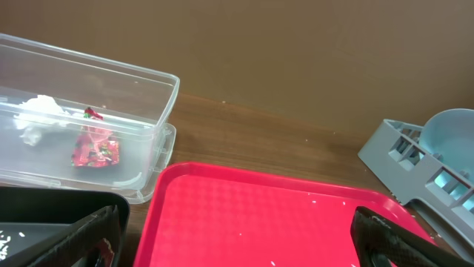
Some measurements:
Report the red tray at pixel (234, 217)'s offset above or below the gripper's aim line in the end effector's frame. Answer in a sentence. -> In the gripper's frame, the vertical correction needed to align with the red tray at pixel (234, 217) is 15.8 cm down.
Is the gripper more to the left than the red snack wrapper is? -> nope
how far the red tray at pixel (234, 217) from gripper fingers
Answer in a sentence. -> The Euclidean distance from the gripper fingertips to the red tray is 22.3 cm.
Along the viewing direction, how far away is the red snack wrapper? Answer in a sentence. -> From the lens, the red snack wrapper is about 27.0 cm away.
